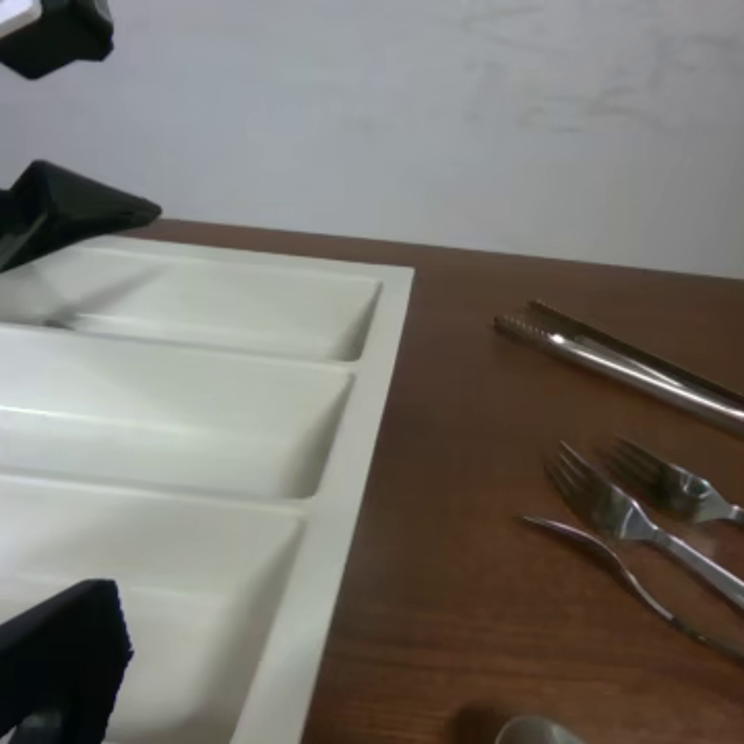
The gripper backs away from the thin metal utensil at column 590, row 540 by moving to the left.
As viewed by the camera, the fork at column 680, row 492 sits, relative to the gripper fingers, on the right.
